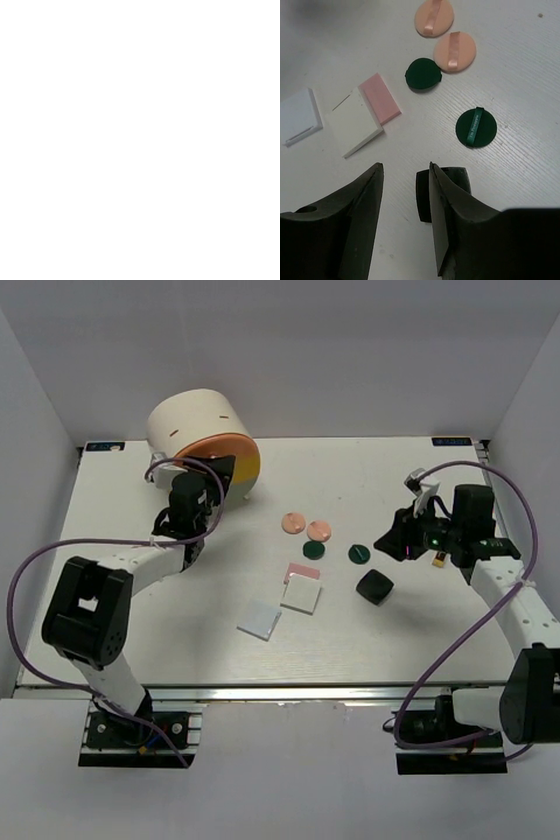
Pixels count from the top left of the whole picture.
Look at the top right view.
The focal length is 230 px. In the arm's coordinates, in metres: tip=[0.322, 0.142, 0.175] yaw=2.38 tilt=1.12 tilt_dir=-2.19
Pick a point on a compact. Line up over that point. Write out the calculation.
Compact: pixel (424, 199)
Spot straight below the gripper: (443, 180)
Offset right in the picture ≈ -0.022 m
Offset up in the picture ≈ -0.024 m
Picture right, in the arm's axes = (cos(yaw), sin(yaw)) = (cos(2.38), sin(2.38)) = (-0.724, 0.690)
Picture up, in the arm's axes = (-sin(yaw), cos(yaw)) = (-0.690, -0.724)
Move = offset right × picture right + offset up × picture up = -0.022 × (-0.724, 0.690) + (-0.024) × (-0.690, -0.724) = (0.032, 0.002) m
New position = tip + move = (0.322, 0.142) + (0.032, 0.002) = (0.354, 0.144) m
Distance to move = √(0.032² + 0.002²) = 0.032 m
Lined up to begin with (within 0.02 m)? 0.032 ≥ 0.02, so no
